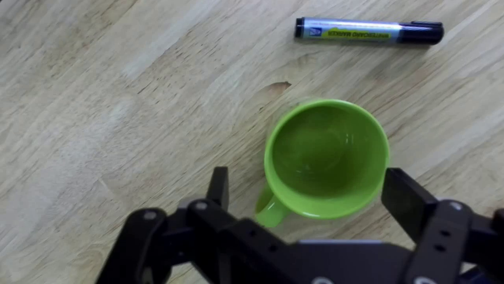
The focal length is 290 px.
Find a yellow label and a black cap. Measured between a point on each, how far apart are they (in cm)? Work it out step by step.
Yellow label: at (356, 34), depth ~ 25.6 cm
Black cap: at (421, 32), depth ~ 25.0 cm
Gap in the image plane ~ 5.4 cm
Depth gap = 25.6 - 25.0 = 0.6 cm
Straight-line distance = sqrt(gap in the image plane**2 + depth gap**2) = sqrt(5.4**2 + 0.6**2) = 5.4 cm
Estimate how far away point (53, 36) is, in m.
0.29
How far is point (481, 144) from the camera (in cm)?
28.3
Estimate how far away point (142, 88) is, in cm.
29.2
